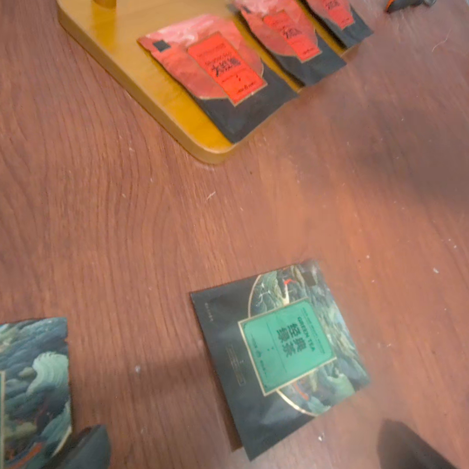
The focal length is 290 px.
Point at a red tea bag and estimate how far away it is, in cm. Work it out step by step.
Position in the image: (198, 48)
Endpoints: (178, 23), (265, 118)
Size in pixels = √((265 - 178)² + (118 - 23)²) = 129 px
Actual size ≈ 8.7 cm
Depth = focal length × actual size / size in pixels = 290 × 8.7 / 129 = 19.6 cm
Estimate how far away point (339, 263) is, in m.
0.210
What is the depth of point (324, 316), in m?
0.187
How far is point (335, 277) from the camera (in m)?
0.204
